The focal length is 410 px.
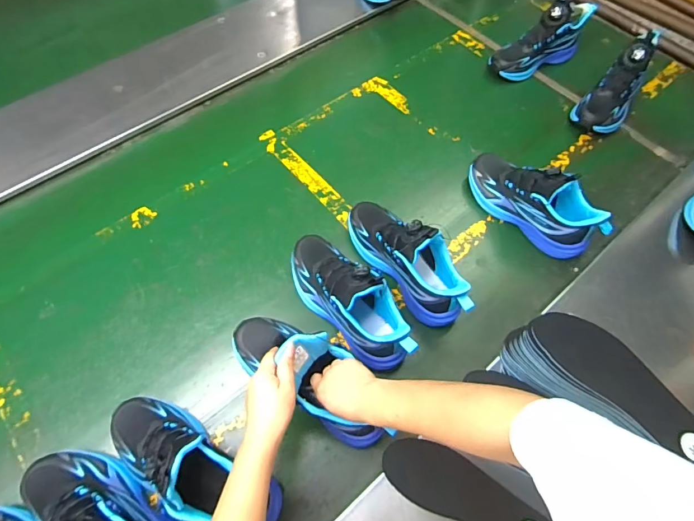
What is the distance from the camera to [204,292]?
68.0 centimetres

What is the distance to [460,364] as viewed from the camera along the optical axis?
65.8 centimetres

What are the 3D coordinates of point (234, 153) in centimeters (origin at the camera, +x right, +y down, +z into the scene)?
(-23.1, -22.0, 82.7)

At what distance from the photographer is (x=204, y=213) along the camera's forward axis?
0.76m

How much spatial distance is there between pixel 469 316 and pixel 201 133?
641mm

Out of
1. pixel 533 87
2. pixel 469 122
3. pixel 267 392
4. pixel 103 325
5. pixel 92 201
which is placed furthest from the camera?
pixel 533 87

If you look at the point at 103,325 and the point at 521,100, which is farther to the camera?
the point at 521,100

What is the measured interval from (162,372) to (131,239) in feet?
0.84

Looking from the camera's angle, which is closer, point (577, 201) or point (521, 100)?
point (577, 201)

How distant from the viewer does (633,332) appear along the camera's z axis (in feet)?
2.22

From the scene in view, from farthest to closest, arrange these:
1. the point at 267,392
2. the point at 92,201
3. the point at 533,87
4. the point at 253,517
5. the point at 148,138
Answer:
the point at 533,87, the point at 148,138, the point at 92,201, the point at 267,392, the point at 253,517

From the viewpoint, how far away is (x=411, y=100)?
0.93 m

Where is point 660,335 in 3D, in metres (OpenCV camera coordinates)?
(0.494, 0.118, 0.668)

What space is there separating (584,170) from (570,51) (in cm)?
37.5

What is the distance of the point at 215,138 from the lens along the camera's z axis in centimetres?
83.8

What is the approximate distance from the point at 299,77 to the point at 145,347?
0.68 m

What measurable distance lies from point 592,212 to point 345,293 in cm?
44.0

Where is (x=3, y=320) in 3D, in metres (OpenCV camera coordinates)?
(-0.557, 0.097, 0.645)

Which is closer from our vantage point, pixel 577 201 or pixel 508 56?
pixel 577 201

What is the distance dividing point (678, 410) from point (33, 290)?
91.9 centimetres

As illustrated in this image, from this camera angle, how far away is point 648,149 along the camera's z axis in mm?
908

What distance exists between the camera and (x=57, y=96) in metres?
0.83

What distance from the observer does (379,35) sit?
1.06 m
